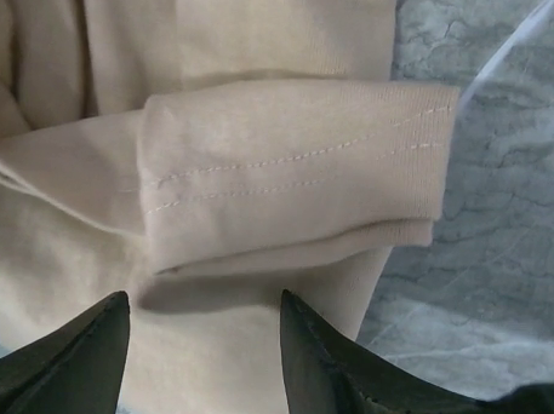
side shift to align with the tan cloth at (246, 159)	right by 1.2 centimeters
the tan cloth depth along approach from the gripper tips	1.3 centimeters
